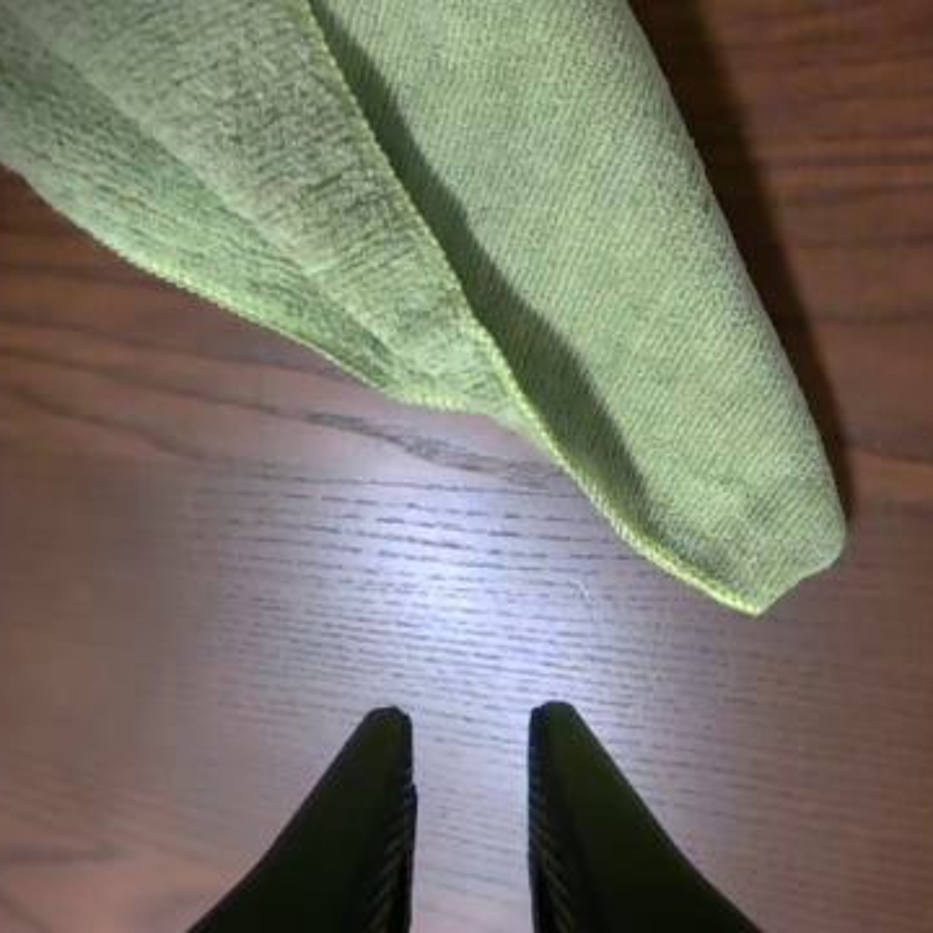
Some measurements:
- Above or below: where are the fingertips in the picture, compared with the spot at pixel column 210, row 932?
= above
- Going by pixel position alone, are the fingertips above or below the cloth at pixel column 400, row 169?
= below
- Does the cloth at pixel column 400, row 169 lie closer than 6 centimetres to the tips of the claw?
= no
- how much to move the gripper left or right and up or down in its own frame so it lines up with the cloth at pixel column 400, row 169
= 1.4 centimetres left / 5.3 centimetres up
